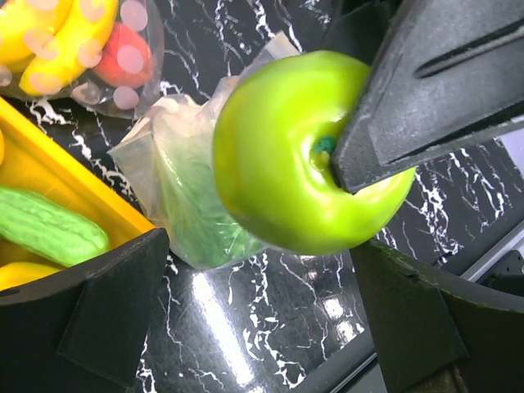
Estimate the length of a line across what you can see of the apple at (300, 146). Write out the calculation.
Actual span ≈ 6.6 cm
Edge pixels: (263, 66), (347, 248)
Apparent span = √((347 − 263)² + (248 − 66)²) = 200 px
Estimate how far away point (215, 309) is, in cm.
34.9
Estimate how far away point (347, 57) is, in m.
0.106
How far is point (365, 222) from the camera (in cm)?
10.3
